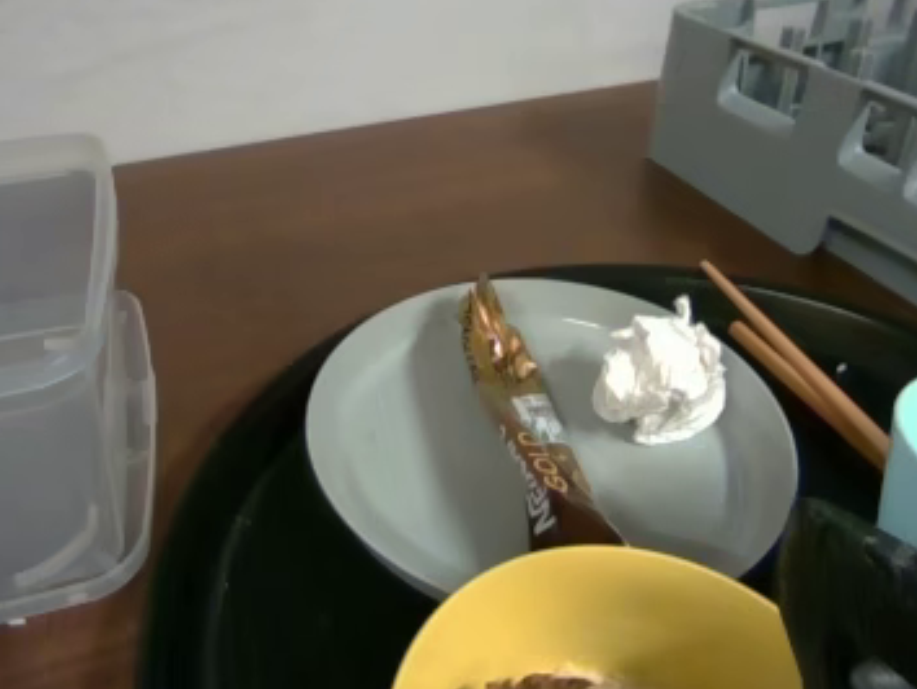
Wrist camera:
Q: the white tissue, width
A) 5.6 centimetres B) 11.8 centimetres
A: A
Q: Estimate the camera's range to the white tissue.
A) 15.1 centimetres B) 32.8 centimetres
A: B
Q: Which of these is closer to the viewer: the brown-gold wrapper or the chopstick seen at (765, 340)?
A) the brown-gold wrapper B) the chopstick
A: A
